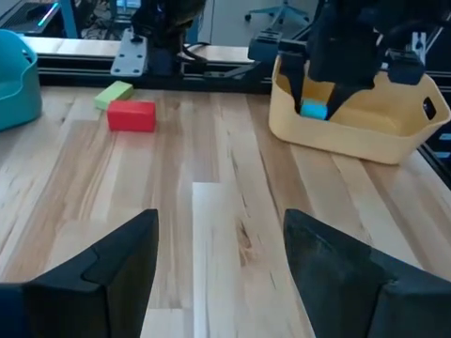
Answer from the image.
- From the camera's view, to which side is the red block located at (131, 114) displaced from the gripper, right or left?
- Left.
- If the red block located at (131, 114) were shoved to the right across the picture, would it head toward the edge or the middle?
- The middle.
